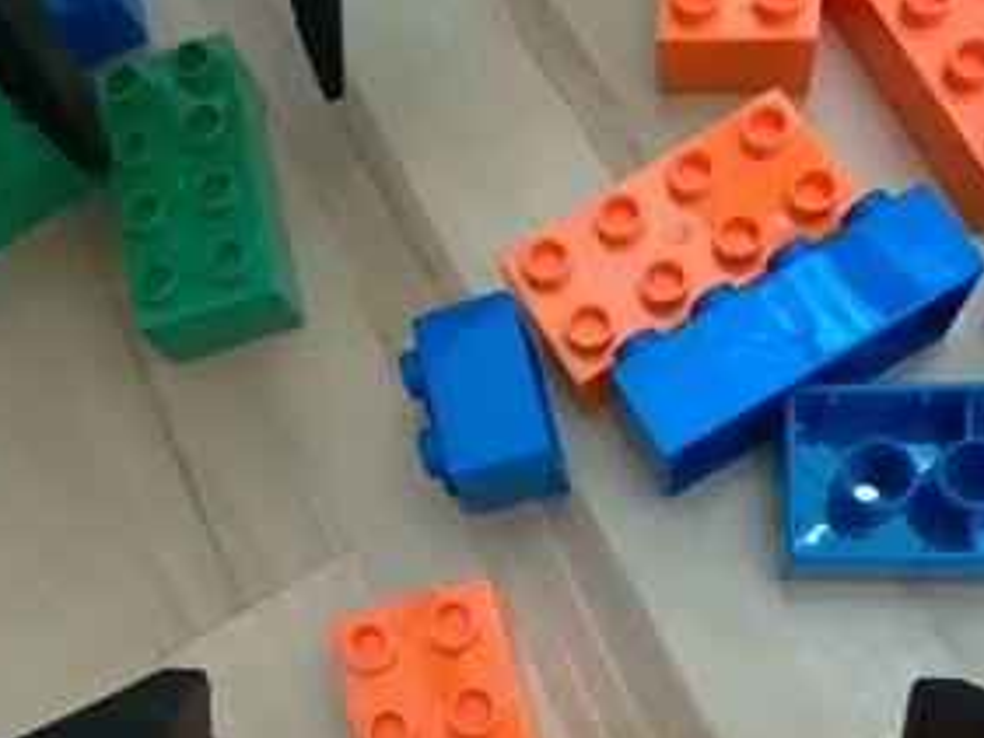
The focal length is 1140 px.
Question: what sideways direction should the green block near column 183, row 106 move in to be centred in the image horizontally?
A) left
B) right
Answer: B

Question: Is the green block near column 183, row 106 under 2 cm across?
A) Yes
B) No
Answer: B

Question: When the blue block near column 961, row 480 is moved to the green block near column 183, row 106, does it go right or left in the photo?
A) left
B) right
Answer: A

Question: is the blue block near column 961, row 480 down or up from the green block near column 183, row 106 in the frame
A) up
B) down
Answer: B

